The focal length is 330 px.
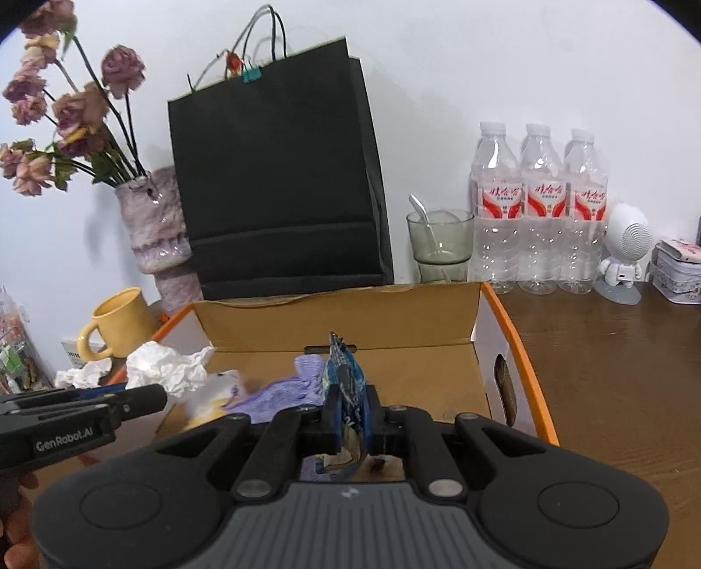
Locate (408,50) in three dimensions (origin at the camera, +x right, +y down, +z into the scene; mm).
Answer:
(72, -340, 311)

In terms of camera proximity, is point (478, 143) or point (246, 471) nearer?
point (246, 471)

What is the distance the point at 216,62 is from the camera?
1.140 feet

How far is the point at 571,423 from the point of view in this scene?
0.214 meters

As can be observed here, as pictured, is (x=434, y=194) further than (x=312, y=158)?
Yes

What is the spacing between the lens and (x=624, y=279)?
1.119 ft

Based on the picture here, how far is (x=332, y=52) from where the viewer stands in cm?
24.1

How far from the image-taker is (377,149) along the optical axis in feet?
1.290

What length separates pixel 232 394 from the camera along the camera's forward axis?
0.737ft

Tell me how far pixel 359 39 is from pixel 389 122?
13.1 centimetres

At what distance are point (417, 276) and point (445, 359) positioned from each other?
0.585ft

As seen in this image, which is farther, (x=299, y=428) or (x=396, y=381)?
(x=396, y=381)

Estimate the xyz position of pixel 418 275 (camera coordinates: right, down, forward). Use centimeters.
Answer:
(9.5, -5.7, 45.9)

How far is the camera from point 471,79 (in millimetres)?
314

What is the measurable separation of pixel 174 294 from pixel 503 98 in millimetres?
551

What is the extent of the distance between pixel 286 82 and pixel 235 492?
36.0cm

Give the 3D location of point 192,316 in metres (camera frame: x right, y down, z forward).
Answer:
(-0.188, 0.001, 0.351)

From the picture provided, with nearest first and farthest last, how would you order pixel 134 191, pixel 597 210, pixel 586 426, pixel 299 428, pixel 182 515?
pixel 182 515
pixel 299 428
pixel 586 426
pixel 597 210
pixel 134 191

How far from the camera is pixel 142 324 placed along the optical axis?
416mm

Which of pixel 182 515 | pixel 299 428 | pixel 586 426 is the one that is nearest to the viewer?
pixel 182 515

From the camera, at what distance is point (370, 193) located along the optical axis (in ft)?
1.024

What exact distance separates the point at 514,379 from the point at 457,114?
1.109 ft

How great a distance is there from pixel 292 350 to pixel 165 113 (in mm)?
461
